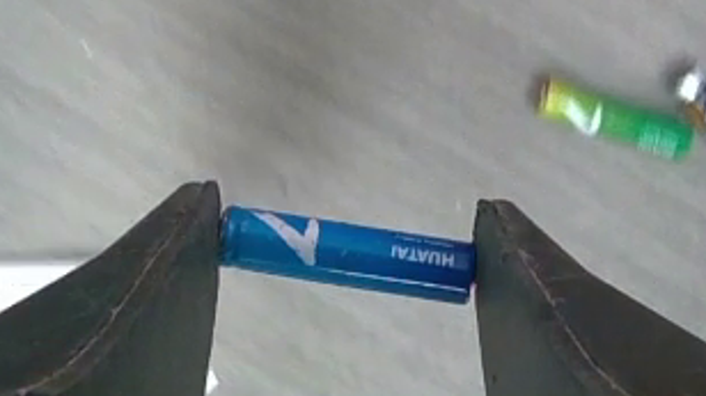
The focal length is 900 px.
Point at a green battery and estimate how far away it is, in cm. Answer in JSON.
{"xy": [597, 113], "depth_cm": 23.4}
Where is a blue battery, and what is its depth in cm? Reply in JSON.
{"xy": [280, 243], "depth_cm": 14.5}
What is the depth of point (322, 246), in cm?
14.5
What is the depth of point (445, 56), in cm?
23.8
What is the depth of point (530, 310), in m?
0.099
